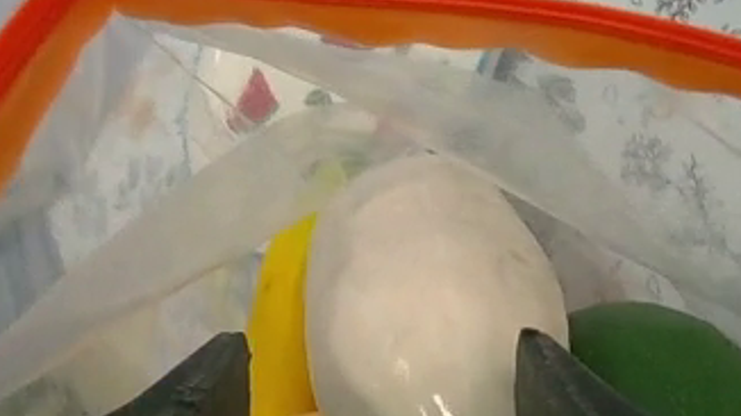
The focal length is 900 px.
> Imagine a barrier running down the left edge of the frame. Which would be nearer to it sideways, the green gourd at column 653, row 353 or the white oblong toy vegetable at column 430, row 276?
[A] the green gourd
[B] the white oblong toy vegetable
B
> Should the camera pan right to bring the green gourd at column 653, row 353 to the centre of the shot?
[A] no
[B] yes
B
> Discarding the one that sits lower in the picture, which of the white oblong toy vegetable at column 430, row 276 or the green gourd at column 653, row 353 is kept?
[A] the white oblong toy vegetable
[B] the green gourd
A
